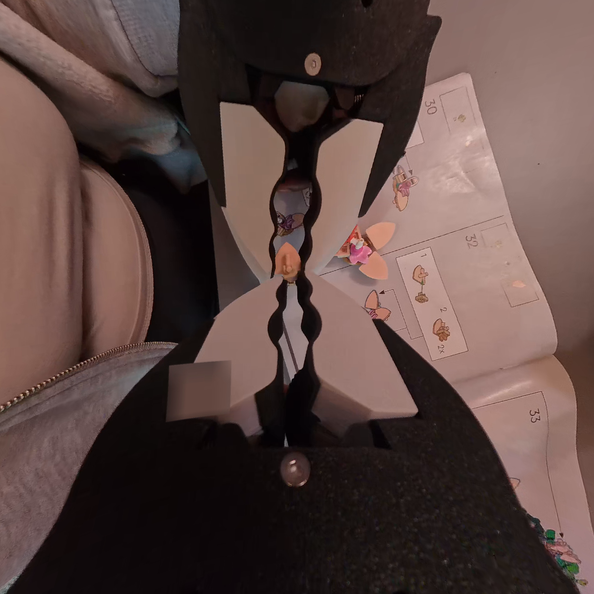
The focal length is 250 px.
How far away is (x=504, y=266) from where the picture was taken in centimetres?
16.9

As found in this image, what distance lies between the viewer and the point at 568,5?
159 mm

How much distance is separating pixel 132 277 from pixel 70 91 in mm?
127

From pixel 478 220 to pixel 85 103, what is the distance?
0.287m

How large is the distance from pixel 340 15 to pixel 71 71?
181 millimetres

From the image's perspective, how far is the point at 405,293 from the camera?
174mm

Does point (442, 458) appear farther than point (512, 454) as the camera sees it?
No

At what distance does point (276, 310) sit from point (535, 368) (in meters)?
0.188

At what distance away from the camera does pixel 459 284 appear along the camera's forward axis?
0.171 meters

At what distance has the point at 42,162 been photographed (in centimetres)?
14.3

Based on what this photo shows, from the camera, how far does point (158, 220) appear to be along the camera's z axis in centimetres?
25.3

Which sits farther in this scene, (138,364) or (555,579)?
(138,364)

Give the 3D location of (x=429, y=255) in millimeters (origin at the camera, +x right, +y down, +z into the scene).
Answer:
(92, -29, 172)

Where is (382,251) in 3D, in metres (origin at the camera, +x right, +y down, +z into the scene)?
(0.060, -0.032, 0.175)

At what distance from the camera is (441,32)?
0.166 meters

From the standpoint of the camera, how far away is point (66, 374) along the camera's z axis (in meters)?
0.128

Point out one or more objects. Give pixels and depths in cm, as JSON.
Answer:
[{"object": "grey table", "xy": [530, 48], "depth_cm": 16.2}, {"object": "booklet", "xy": [482, 289], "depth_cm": 17.0}, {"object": "petal", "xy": [288, 258], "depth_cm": 13.8}]

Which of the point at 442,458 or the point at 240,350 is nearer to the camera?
the point at 442,458
